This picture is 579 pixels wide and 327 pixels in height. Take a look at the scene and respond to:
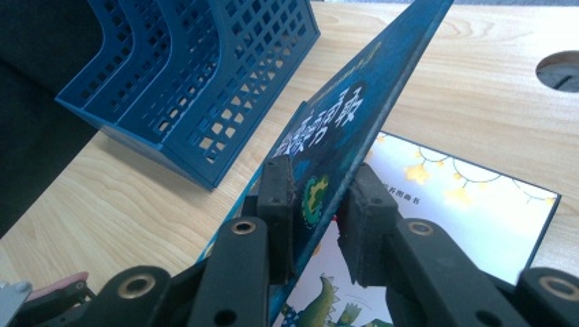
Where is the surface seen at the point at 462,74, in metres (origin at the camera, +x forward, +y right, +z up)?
(0.296, 0.174, 0.089)

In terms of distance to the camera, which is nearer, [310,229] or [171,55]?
[310,229]

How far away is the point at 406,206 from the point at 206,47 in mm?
294

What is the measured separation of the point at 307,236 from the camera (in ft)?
0.282

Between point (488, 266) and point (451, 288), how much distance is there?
7.82 inches

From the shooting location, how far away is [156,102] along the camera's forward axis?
1.102 ft

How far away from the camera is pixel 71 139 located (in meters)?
1.072

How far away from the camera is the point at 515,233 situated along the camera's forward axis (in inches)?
8.35

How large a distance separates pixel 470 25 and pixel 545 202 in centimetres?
21.2

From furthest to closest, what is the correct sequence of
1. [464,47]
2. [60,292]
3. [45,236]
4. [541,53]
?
[45,236], [464,47], [541,53], [60,292]

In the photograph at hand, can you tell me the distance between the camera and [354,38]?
1.245 ft

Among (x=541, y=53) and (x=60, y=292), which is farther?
(x=541, y=53)

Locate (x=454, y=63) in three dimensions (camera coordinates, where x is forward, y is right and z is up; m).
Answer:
(0.306, 0.171, 0.104)

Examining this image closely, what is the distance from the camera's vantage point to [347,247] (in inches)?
3.40

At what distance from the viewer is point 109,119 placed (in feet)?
1.254

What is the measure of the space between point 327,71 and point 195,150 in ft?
0.611

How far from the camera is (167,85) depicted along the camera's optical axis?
1.109 ft

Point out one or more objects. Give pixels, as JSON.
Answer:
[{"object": "cover", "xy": [355, 102]}]
